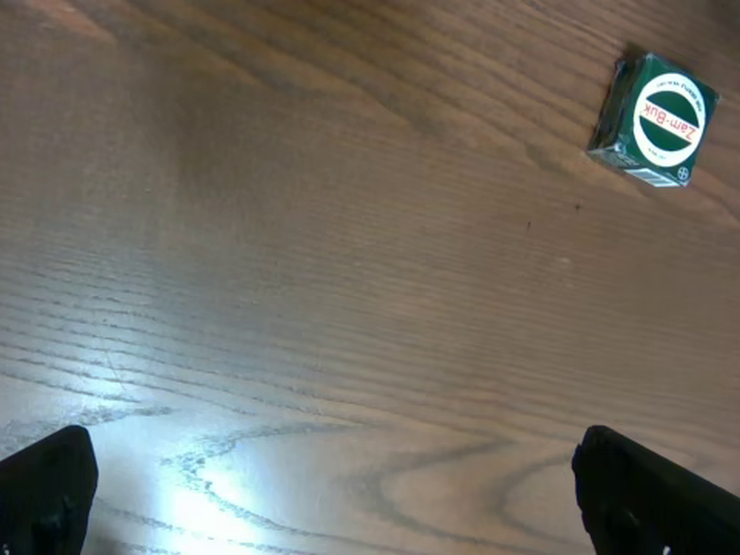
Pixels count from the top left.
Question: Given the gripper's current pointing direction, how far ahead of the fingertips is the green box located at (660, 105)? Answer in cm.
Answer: 25.2

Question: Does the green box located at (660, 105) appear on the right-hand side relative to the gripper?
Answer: yes

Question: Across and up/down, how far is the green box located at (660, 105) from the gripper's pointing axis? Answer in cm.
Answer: 20.4 to the right, then 3.4 up

